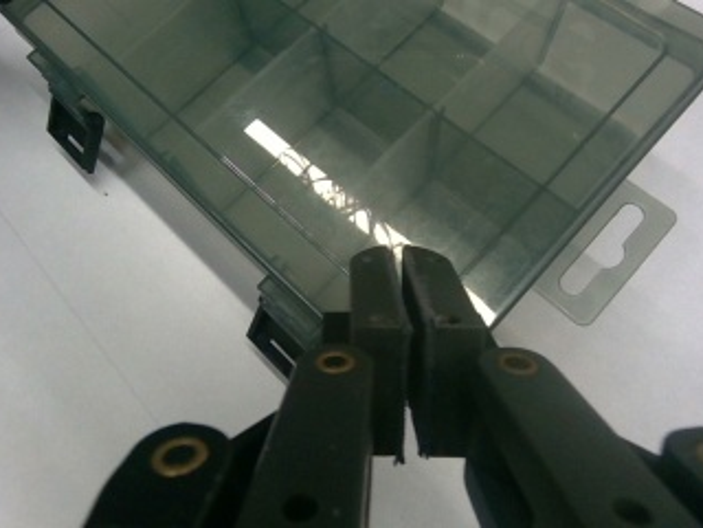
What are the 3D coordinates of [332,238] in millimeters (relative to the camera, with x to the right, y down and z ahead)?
(-5, -7, 128)

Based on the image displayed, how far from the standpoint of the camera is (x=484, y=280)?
0.117 metres

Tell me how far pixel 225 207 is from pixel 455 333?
7.9 centimetres

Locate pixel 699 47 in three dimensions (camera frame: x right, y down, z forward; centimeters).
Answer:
(9.8, -6.1, 13.3)

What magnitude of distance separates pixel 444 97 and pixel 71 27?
12.6cm

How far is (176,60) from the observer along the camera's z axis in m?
0.178

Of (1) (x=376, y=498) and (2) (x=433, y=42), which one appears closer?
(1) (x=376, y=498)

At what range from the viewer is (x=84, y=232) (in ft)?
0.603

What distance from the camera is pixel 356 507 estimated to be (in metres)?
0.047

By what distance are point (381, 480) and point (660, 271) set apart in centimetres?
11.4

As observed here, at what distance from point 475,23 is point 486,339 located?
0.165 meters

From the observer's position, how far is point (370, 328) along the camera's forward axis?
77 millimetres

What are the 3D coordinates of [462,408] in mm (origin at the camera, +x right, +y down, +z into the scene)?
(18, 23, 77)

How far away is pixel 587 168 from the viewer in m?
0.124

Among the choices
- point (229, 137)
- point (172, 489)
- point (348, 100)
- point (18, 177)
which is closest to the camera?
point (172, 489)

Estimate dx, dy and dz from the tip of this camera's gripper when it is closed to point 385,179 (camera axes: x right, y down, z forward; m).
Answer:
(0.001, -0.031, 0.029)

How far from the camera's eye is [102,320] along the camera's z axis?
0.563ft

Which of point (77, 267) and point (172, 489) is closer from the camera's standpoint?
point (172, 489)

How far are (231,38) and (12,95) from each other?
0.344 ft

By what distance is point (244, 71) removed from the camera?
0.199 meters

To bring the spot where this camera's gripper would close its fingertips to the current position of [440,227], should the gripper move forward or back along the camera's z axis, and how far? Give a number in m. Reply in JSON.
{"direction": "forward", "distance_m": 0.056}

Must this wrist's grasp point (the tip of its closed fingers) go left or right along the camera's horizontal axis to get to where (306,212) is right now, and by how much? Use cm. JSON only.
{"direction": "left", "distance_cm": 2.1}

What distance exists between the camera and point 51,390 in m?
0.165

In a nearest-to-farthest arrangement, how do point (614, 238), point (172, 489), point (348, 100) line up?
point (172, 489), point (614, 238), point (348, 100)

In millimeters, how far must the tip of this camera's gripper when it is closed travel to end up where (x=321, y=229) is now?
27

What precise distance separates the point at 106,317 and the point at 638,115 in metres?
0.182
